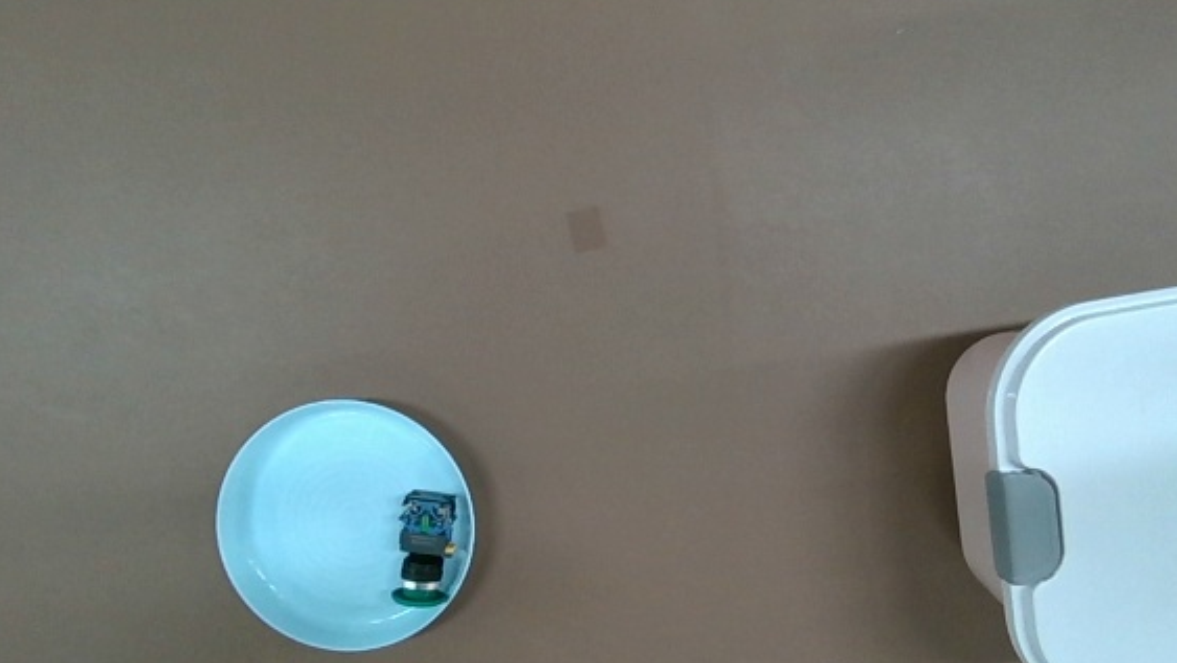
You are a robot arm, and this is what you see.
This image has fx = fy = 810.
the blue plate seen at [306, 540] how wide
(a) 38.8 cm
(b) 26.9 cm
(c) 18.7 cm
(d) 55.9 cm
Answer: (c) 18.7 cm
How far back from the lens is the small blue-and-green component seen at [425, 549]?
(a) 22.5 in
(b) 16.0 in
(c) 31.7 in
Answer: (a) 22.5 in
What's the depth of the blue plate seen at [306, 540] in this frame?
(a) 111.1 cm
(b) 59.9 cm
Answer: (b) 59.9 cm
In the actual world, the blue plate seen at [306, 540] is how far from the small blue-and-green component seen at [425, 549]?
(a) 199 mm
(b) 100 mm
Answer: (b) 100 mm
